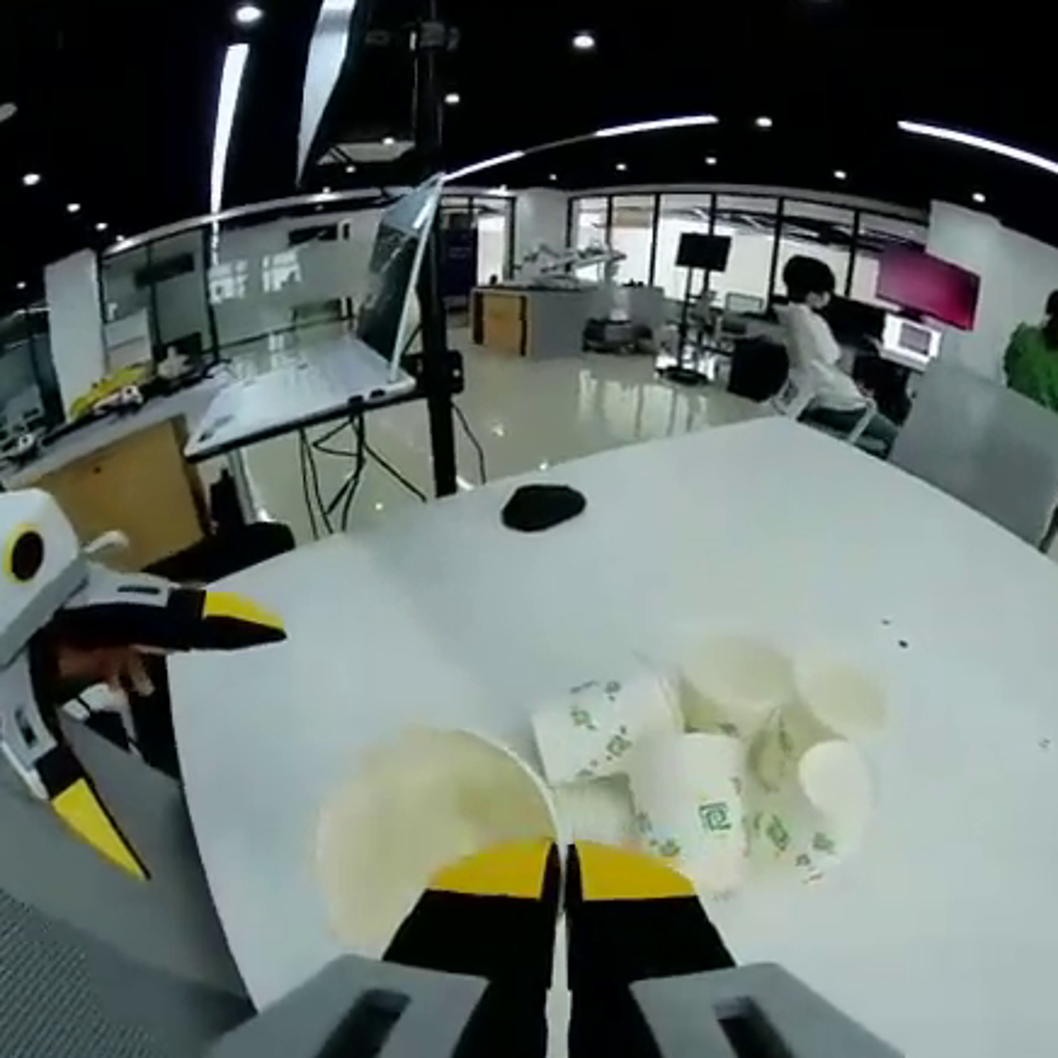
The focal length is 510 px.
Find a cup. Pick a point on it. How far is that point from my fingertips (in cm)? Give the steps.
Where the fingertips would meet: pixel (600, 807), depth: about 12.8 cm
Cup: pixel (590, 729), depth: about 28.6 cm
Ahead = object depth - fingertip depth = 28.6 - 12.8 = 15.8 cm
Right of the fingertips: about 0.8 cm
Down from the fingertips: about 1.9 cm
Distance = sqrt(ahead^2 + right^2 + down^2) = sqrt(15.8^2 + 0.8^2 + 1.9^2) = 15.9 cm
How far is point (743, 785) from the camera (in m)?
0.258
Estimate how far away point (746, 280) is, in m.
4.505
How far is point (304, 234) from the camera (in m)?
4.266
